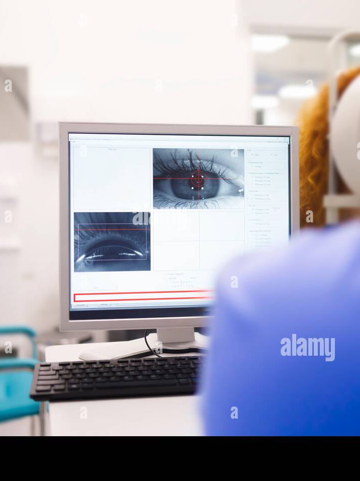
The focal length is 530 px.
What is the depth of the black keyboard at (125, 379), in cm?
86.1
